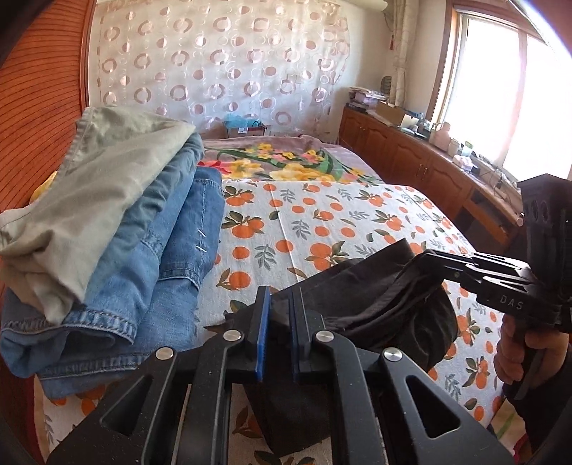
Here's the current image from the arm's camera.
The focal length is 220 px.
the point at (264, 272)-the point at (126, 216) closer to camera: point at (126, 216)
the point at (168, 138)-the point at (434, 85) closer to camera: point at (168, 138)
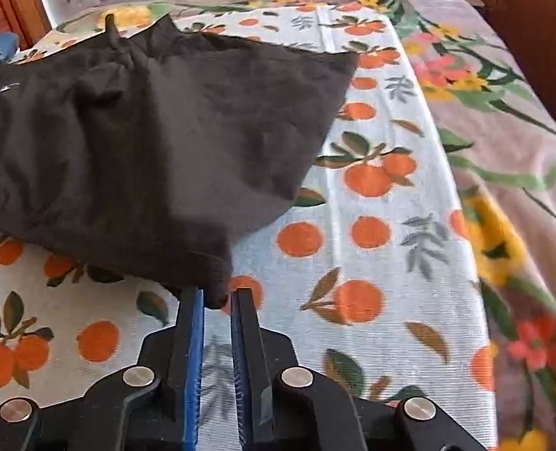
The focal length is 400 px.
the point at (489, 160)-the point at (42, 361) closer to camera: point at (42, 361)
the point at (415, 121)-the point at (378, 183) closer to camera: point at (378, 183)
